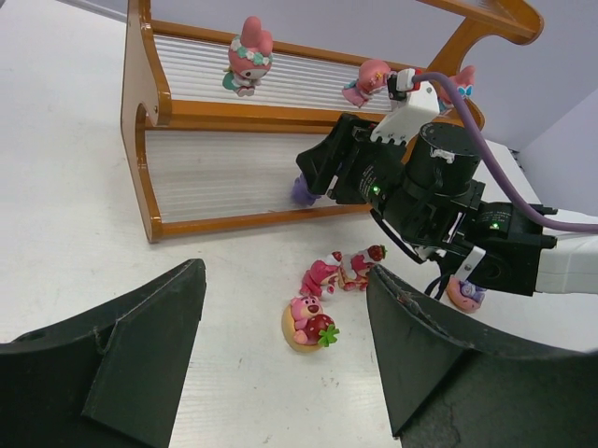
Question: Should the strawberry at (320,330) go left or right, in this view, to end up in line with the gripper?
Answer: Left

Question: Is your hand currently to the right of the flower collar at (254,56)? True or false?
Answer: True

